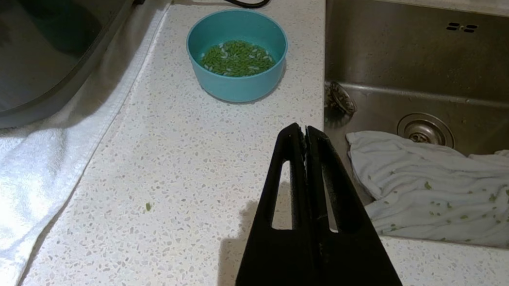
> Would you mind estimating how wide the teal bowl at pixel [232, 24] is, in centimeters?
10.7 cm
